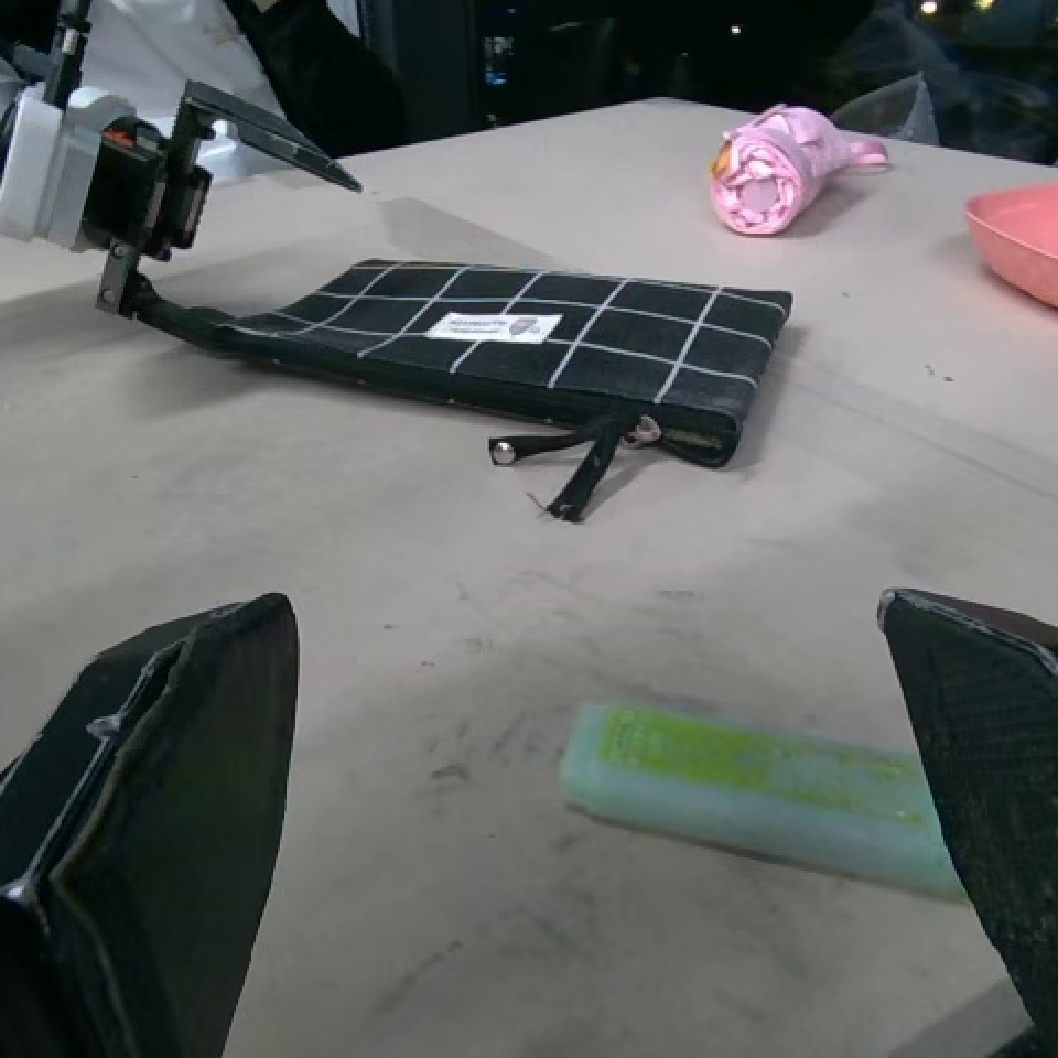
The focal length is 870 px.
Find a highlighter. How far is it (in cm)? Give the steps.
Pixel: (765, 794)
Opposite edges: (758, 855), (786, 732)
Apparent span = √((786 − 758)² + (855 − 732)²) = 126 px
Physical span ≈ 2.6 cm
Distance = focal length × physical span ÷ apparent span = 870 × 2.6 ÷ 126 = 18.0 cm
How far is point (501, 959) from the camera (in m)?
0.156
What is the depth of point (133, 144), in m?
0.321
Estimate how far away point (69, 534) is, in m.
0.278
